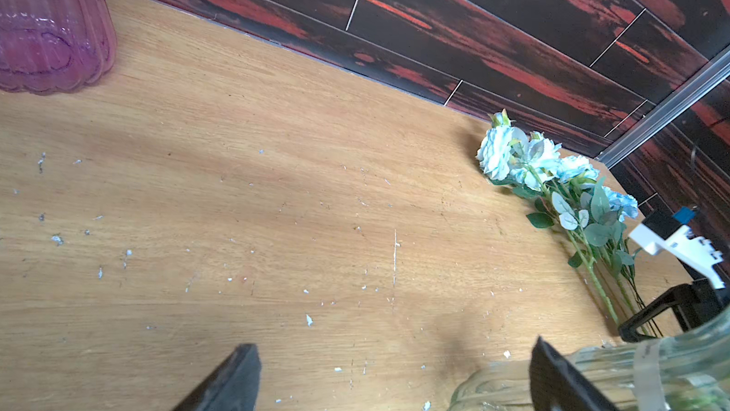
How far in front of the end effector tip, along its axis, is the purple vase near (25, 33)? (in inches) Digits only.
7.0
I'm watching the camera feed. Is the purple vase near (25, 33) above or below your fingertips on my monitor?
above
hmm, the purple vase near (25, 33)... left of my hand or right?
left
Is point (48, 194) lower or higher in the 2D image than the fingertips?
higher
